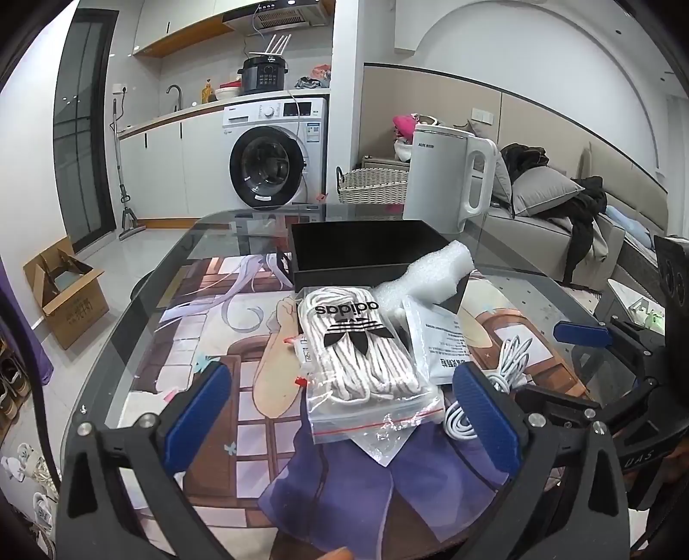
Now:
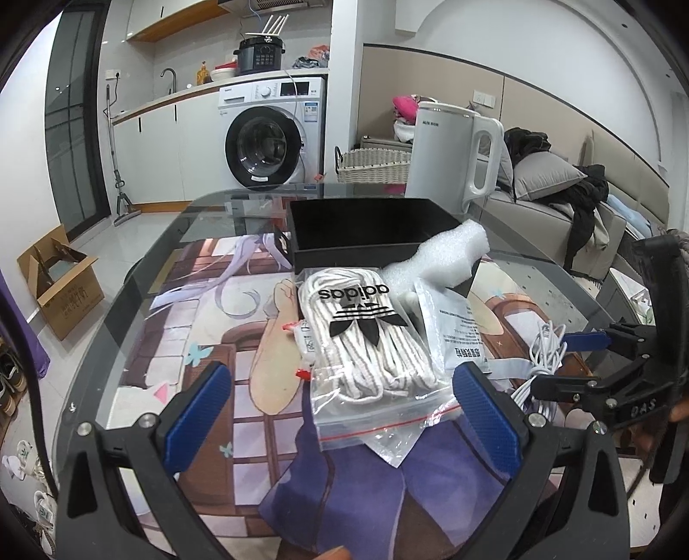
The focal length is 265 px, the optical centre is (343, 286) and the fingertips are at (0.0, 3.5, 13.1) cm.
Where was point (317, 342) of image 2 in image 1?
[313, 352]
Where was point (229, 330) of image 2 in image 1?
[234, 342]
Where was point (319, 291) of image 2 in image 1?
[316, 307]
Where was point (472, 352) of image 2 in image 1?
[458, 362]
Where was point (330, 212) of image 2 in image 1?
[327, 235]
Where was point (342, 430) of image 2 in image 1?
[333, 427]
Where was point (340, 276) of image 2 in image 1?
[335, 294]
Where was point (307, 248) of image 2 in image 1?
[306, 269]
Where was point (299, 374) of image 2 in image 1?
[298, 382]
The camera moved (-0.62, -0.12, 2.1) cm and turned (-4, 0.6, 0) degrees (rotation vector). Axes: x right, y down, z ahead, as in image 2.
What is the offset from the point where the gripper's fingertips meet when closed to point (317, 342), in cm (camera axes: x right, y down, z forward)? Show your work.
Match in image 1: (313, 352)
Lens distortion: small
Without the rotation = (313, 352) rotated by (4, -0.6, 0) degrees = (311, 333)
Parallax in y = 333 − 342 = -9 px, too small to triangulate
Depth ≈ 13.7 cm
Right of the camera = (x − centre x) × depth ÷ focal length = (317 − 343) × 13.7 ÷ 265 = -1.3 cm
Down from the camera = (y − centre y) × depth ÷ focal length = (342 − 286) × 13.7 ÷ 265 = 2.9 cm
Offset = (right, down, depth) − fingertips = (-1.3, 2.9, 13.7) − (0.0, 3.5, 13.1) = (-1.3, -0.6, 0.6) cm
Would the fingertips close on that exact spot? maybe
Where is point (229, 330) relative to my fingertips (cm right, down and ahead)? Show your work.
Match in image 1: (234, 342)
Lens distortion: small
Without the rotation = (234, 342) rotated by (4, -0.6, 0) degrees = (232, 323)
Parallax in y = 323 − 330 = -7 px, too small to triangulate
Depth ≈ 21.7 cm
Right of the camera ≈ -10.1 cm
Down from the camera ≈ 3.8 cm
Offset = (right, down, depth) − fingertips = (-10.1, 3.8, 21.7) − (0.0, 3.5, 13.1) = (-10.1, 0.3, 8.6) cm
Would the fingertips close on that exact spot? no
